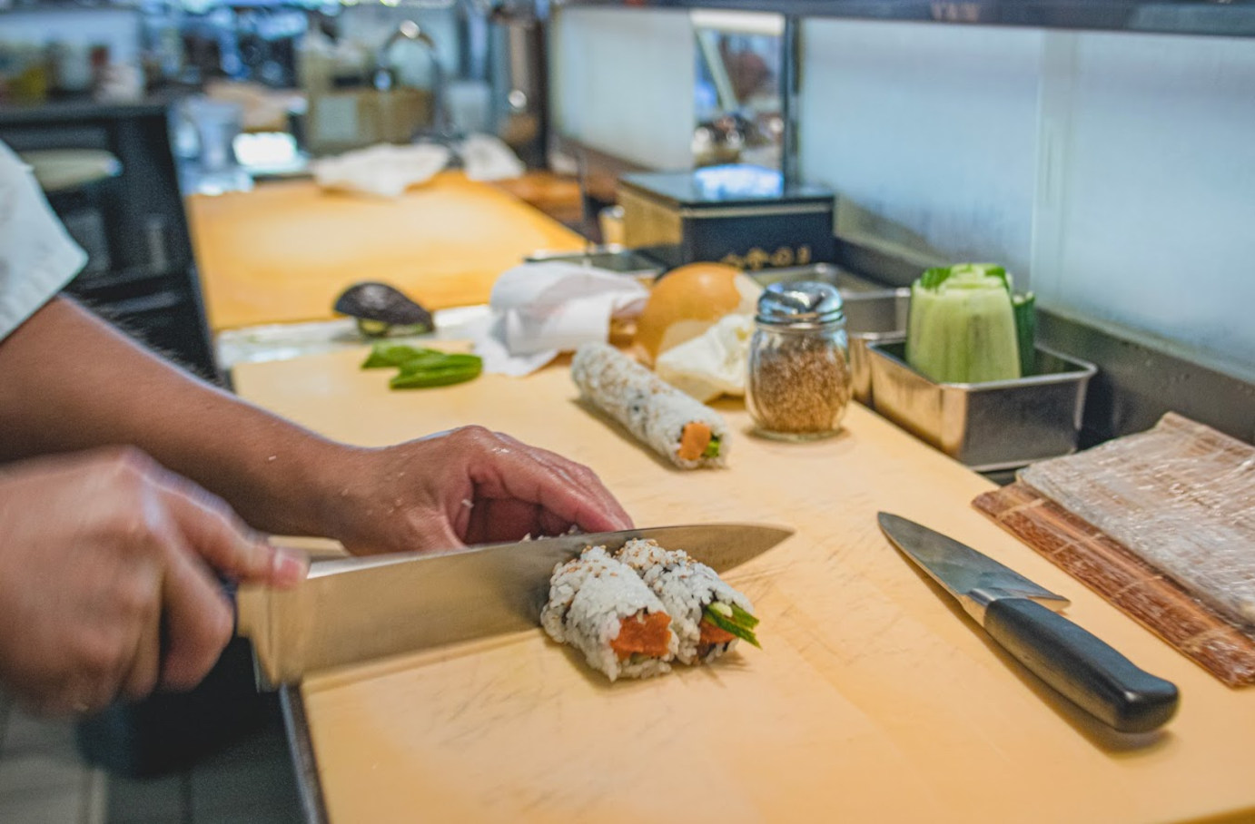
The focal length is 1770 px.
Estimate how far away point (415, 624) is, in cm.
89.5
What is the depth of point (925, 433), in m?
1.135
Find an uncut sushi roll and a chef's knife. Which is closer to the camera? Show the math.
Uncut sushi roll: at (650, 407), depth ≈ 112.2 cm
Chef's knife: at (443, 594), depth ≈ 89.5 cm
Compare the depths: 89.5 < 112.2
Closer to the camera: chef's knife
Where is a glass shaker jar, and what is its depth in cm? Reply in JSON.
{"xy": [798, 361], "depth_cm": 111.8}
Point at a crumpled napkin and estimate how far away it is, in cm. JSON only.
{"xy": [416, 164], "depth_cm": 219.5}
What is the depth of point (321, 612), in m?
0.872
